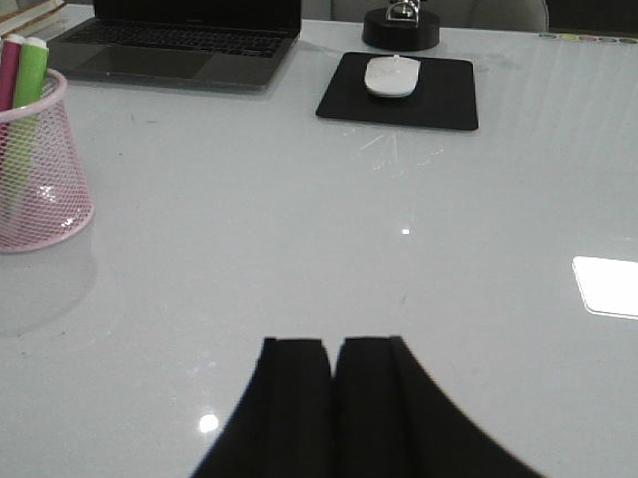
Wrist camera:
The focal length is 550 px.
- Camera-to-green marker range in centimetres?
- Estimated at 36.0 centimetres.
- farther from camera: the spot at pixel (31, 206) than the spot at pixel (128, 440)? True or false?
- True.
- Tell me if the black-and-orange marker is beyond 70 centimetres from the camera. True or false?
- I don't see the black-and-orange marker anywhere in the frame.
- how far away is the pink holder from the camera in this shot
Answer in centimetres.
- It's roughly 34.8 centimetres from the lens.
